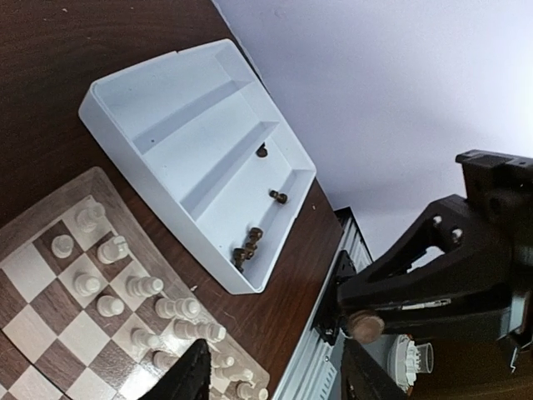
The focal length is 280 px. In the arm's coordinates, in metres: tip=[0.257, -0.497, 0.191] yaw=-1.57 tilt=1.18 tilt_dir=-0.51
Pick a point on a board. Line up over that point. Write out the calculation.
Board: at (82, 349)
Spot straight below the gripper: (125, 338)
Error right in the image ~ -0.034 m
Error up in the image ~ -0.015 m
Image right, in the arm's axes = (cos(yaw), sin(yaw)) = (cos(-1.57), sin(-1.57)) = (0.001, -1.000)
Image up, in the arm's axes = (-sin(yaw), cos(yaw)) = (1.000, 0.001)
Move = error right * image right + error up * image up = -0.034 * (0.001, -1.000) + (-0.015) * (1.000, 0.001) = (-0.015, 0.034) m
Target = tip + move = (0.257, -0.497) + (-0.015, 0.034) = (0.242, -0.463) m
Distance to move = sqrt((-0.015)**2 + 0.034**2) = 0.037 m
Lined up before the move (within 0.02 m)? 0.037 >= 0.02, so no
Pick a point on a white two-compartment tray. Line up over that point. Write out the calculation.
White two-compartment tray: at (181, 120)
Spot straight below the gripper: (125, 338)
Error right in the image ~ 0.012 m
Error up in the image ~ 0.247 m
Image right, in the arm's axes = (cos(yaw), sin(yaw)) = (cos(-1.57), sin(-1.57)) = (0.001, -1.000)
Image up, in the arm's axes = (-sin(yaw), cos(yaw)) = (1.000, 0.001)
Move = error right * image right + error up * image up = 0.012 * (0.001, -1.000) + 0.247 * (1.000, 0.001) = (0.247, -0.012) m
Target = tip + move = (0.257, -0.497) + (0.247, -0.012) = (0.504, -0.509) m
Distance to move = sqrt(0.247**2 + (-0.012)**2) = 0.247 m
Lined up before the move (within 0.02 m)? 0.247 >= 0.02, so no
